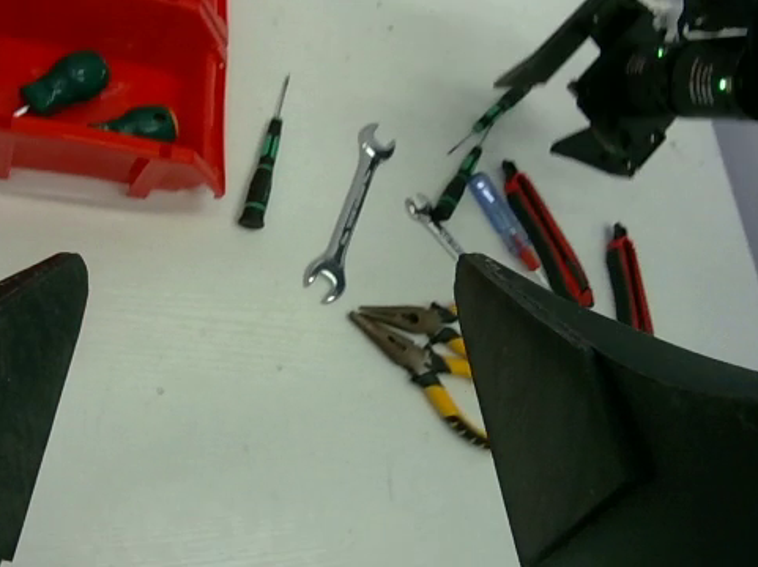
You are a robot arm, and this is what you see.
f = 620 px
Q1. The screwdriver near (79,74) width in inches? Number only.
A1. 1.0

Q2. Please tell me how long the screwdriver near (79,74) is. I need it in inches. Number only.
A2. 2.3

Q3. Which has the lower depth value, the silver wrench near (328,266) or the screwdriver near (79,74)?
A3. screwdriver

